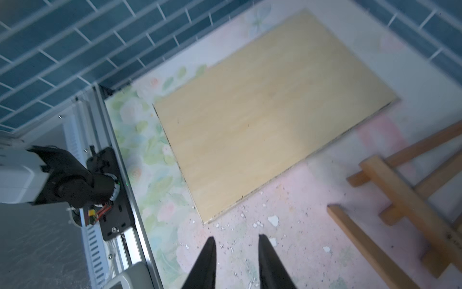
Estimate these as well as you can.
Must the end effector translate rightward to align with the pale wood board at [292, 90]?
A. Yes
B. No
Answer:
A.
What depth would a depth sensor at the camera report for the pale wood board at [292, 90]?
A. 240 millimetres
B. 375 millimetres
C. 586 millimetres
D. 917 millimetres
Answer:
B.
